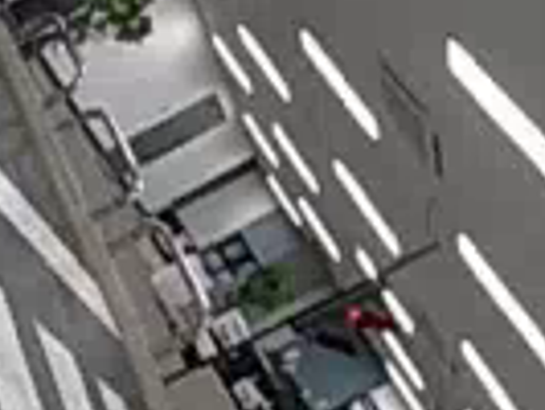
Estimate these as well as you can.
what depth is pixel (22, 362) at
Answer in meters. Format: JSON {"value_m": 4.007}
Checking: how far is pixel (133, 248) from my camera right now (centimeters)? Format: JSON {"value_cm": 823.7}
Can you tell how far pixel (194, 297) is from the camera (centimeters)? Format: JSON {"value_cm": 843.7}
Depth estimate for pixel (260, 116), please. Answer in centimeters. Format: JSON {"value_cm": 914.5}
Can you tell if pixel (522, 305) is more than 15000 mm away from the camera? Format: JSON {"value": false}
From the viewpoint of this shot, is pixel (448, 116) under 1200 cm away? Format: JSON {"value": true}
